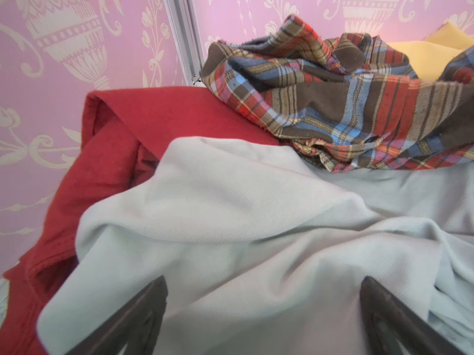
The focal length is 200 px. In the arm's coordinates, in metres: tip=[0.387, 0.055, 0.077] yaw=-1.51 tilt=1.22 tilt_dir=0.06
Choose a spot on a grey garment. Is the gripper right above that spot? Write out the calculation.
Grey garment: at (250, 263)
Going straight down, the gripper lands at: (261, 289)
Error right in the picture ≈ -0.005 m
Error up in the picture ≈ 0.012 m
Picture right, in the arm's axes = (cos(yaw), sin(yaw)) = (cos(-1.51), sin(-1.51)) = (0.061, -0.998)
Picture up, in the arm's axes = (-sin(yaw), cos(yaw)) = (0.998, 0.061)
Move = error right × picture right + error up × picture up = -0.005 × (0.061, -0.998) + 0.012 × (0.998, 0.061) = (0.012, 0.006) m
Goal = tip + move = (0.387, 0.055) + (0.012, 0.006) = (0.399, 0.061) m
Distance to move = √(0.012² + 0.006²) = 0.013 m
Lined up (within 0.02 m)? 0.013 < 0.02, so yes
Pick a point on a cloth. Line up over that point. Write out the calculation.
Cloth: at (337, 95)
Going straight down, the gripper lands at: (261, 289)
Error right in the picture ≈ 0.062 m
Error up in the picture ≈ 0.127 m
Picture right, in the arm's axes = (cos(yaw), sin(yaw)) = (cos(-1.51), sin(-1.51)) = (0.061, -0.998)
Picture up, in the arm's axes = (-sin(yaw), cos(yaw)) = (0.998, 0.061)
Move = error right × picture right + error up × picture up = 0.062 × (0.061, -0.998) + 0.127 × (0.998, 0.061) = (0.131, -0.054) m
Goal = tip + move = (0.387, 0.055) + (0.131, -0.054) = (0.518, 0.001) m
Distance to move = √(0.131² + (-0.054)²) = 0.142 m
Lined up to begin with (within 0.02 m)? 0.142 ≥ 0.02, so no
